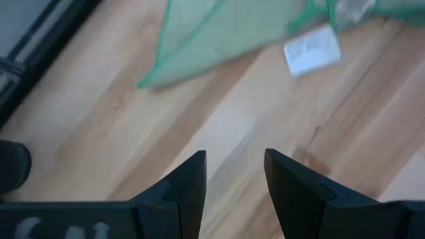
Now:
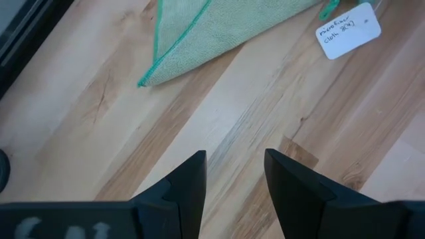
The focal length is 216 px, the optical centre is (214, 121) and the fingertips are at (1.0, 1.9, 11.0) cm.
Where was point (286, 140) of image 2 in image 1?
[300, 149]
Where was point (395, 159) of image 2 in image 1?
[411, 173]
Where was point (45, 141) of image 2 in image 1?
[64, 138]
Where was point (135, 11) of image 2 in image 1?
[154, 22]
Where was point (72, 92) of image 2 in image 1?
[91, 93]
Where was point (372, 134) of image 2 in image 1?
[387, 147]
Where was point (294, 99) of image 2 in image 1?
[309, 109]
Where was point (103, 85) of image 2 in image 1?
[123, 88]
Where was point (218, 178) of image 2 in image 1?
[230, 183]
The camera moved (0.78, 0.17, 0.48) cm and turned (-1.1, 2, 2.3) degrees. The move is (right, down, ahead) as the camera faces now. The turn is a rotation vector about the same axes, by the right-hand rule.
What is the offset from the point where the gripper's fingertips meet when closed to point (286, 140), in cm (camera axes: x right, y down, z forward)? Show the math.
Match in image 1: (300, 149)
Lens distortion: small
Without the rotation = (300, 149) rotated by (1.1, -2, -2.3) degrees = (292, 141)
Parallax in x = 292 - 286 = 6 px, too small to triangulate
Depth ~ 21.6 cm
Right of the camera = (x - centre x) * depth / focal length = (286 - 214) * 21.6 / 216 = 7.2 cm
Down from the camera = (y - centre y) * depth / focal length = (140 - 121) * 21.6 / 216 = 1.9 cm
From the fingertips = (right, down, depth) - fingertips = (7.2, 1.9, 21.6) - (1.0, 1.9, 11.0) = (6.2, 0.0, 10.6) cm
Between the fingers? no
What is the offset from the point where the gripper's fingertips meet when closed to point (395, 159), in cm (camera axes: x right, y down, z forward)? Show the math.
Match in image 1: (411, 173)
Lens distortion: small
Without the rotation = (411, 173) rotated by (1.1, -2, -2.3) degrees = (399, 160)
Parallax in x = 399 - 395 = 4 px, too small to triangulate
Depth ~ 19.8 cm
Right of the camera ~ 16.9 cm
Down from the camera ~ 3.5 cm
From the fingertips = (right, down, depth) - fingertips = (16.9, 3.5, 19.8) - (1.0, 1.9, 11.0) = (15.9, 1.6, 8.8) cm
Between the fingers? no
